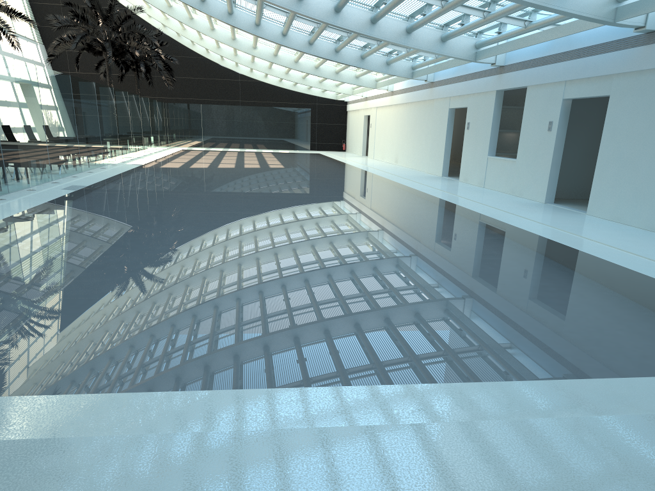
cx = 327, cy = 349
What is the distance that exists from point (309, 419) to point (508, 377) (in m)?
1.50

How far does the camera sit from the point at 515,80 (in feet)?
47.1

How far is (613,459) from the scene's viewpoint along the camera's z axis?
2.77m

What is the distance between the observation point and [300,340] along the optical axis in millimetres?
4304

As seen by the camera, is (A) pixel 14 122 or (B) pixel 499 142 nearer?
(A) pixel 14 122

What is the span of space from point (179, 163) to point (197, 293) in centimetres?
1894

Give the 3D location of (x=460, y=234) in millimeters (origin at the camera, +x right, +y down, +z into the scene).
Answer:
(2151, -1844, 8994)

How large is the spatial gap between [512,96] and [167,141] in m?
25.1

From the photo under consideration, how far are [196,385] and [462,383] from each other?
1.71 meters

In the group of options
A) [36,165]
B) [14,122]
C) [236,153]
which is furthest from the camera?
[236,153]

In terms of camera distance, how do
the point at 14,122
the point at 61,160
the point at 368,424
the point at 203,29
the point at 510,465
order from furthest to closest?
the point at 203,29, the point at 61,160, the point at 14,122, the point at 368,424, the point at 510,465

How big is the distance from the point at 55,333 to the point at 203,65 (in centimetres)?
3694

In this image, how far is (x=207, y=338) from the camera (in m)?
4.28

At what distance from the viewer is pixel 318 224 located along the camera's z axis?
9.54 m

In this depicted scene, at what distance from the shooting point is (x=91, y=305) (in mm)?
4933

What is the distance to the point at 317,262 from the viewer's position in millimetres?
6819

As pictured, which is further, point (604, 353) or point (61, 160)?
point (61, 160)

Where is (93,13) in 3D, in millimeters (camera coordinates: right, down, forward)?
(-10242, -14704, 24430)

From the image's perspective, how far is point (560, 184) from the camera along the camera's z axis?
46.4ft

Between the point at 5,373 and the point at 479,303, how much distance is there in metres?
4.03

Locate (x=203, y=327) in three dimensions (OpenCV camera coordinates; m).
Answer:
(-1.00, -0.18, 4.52)

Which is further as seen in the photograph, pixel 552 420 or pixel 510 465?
pixel 552 420

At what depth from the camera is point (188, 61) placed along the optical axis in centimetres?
3571
